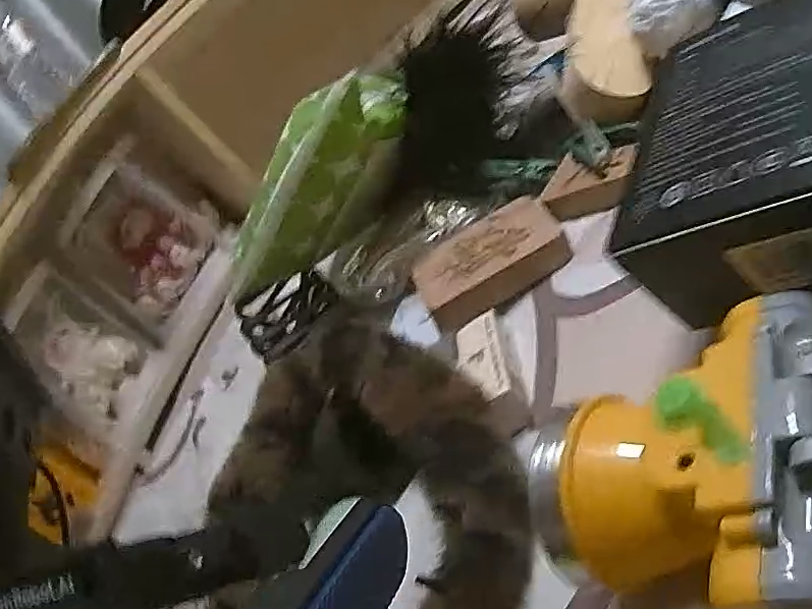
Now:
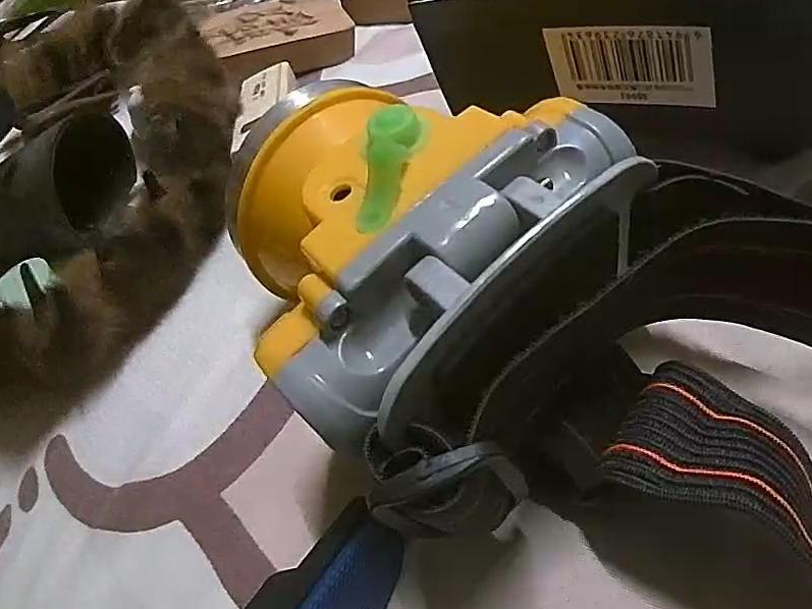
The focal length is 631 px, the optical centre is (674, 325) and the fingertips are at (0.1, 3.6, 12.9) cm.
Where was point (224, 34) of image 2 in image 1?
[451, 267]
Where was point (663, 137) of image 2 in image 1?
out of view
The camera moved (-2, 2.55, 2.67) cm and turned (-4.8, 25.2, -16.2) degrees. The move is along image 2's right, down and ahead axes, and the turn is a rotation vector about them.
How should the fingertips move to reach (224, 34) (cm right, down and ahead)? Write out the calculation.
Same point in image 1: (451, 267)
Lens distortion: too large to triangulate
Depth ≈ 18.9 cm
Right of the camera ≈ -18.4 cm
Down from the camera ≈ -12.0 cm
Offset = (right, down, depth) - fingertips = (-18.4, -12.0, 18.9) - (0.1, 3.6, 12.9) = (-18.5, -15.6, 6.0) cm
Between the fingers? no
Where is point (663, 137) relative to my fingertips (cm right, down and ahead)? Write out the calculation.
Same point in image 1: out of view, so can't triangulate
Depth ≈ 14.4 cm
Right of the camera = (x - centre x) · depth / focal length = (663 - 674) · 14.4 / 631 = -0.3 cm
Down from the camera = (y - centre y) · depth / focal length = (137 - 325) · 14.4 / 631 = -4.3 cm
Offset = (right, down, depth) - fingertips = (-0.3, -4.3, 14.4) - (0.1, 3.6, 12.9) = (-0.4, -7.9, 1.5) cm
Between the fingers? no
